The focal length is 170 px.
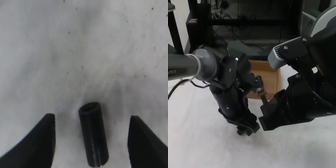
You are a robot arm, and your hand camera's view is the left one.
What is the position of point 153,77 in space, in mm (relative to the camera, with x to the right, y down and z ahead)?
(66, -6, 162)

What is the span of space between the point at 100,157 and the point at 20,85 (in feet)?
0.308

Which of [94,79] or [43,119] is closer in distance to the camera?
[43,119]

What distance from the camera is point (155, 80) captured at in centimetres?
16.2

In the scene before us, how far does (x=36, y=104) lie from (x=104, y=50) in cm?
8.0

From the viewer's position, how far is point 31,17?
0.483ft

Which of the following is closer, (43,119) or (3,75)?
(43,119)

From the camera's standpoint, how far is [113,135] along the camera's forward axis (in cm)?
16.8

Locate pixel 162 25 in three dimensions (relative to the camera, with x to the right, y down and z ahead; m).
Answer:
(0.071, -0.053, 0.153)

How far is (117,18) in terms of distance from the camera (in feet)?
0.498

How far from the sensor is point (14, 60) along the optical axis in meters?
0.153

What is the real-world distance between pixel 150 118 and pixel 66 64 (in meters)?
0.096

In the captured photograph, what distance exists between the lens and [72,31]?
0.500 feet

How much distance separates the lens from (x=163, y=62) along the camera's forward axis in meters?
0.159

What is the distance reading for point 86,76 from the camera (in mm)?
160

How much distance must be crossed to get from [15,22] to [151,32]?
0.119 m

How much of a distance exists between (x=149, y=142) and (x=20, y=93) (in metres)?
0.114

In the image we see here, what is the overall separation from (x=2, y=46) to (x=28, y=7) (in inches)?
1.51

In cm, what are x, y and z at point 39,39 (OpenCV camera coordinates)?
(-3.9, -3.9, 15.2)

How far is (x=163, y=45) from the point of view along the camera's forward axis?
15.6 centimetres

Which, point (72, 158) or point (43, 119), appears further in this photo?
point (72, 158)
